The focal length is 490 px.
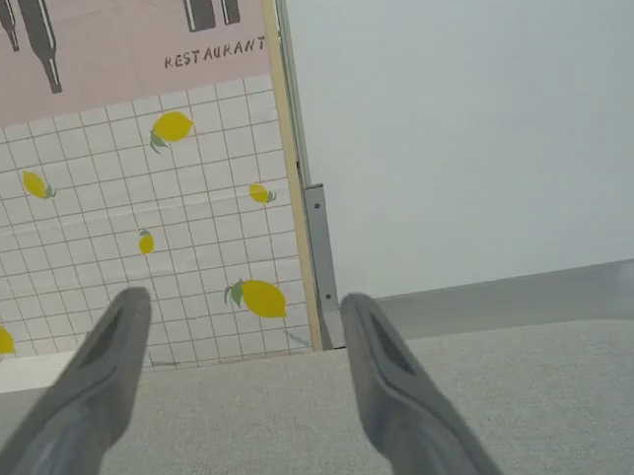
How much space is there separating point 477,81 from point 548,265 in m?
0.445

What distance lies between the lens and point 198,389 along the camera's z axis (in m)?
0.419

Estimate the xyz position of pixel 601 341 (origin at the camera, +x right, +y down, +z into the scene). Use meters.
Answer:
(0.234, 0.087, 0.444)

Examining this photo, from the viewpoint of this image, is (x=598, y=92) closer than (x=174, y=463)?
No

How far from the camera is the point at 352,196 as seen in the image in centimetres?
110.3

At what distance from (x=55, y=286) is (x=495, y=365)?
2.731ft

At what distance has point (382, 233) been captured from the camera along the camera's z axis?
1.133 m

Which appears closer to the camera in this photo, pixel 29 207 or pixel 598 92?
pixel 29 207

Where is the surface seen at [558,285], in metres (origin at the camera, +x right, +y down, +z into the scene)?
(0.540, 0.111, 1.207)

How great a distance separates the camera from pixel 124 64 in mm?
807

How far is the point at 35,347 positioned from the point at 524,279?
1098 millimetres

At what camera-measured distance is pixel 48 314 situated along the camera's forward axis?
0.933 m

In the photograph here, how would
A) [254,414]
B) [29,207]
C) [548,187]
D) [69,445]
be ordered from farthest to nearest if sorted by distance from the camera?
[548,187], [29,207], [254,414], [69,445]

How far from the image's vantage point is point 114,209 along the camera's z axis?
2.887 feet

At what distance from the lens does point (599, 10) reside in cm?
103.4

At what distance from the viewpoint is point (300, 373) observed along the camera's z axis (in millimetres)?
432

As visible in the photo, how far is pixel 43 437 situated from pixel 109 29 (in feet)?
2.869

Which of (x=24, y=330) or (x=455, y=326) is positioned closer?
(x=24, y=330)

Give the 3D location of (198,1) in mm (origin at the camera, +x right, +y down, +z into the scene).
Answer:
(-192, -388, 794)

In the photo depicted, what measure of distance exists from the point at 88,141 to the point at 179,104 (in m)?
0.183

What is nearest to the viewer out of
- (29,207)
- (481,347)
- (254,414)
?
(254,414)

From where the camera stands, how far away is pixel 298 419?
0.365 meters

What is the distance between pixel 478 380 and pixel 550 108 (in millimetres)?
851
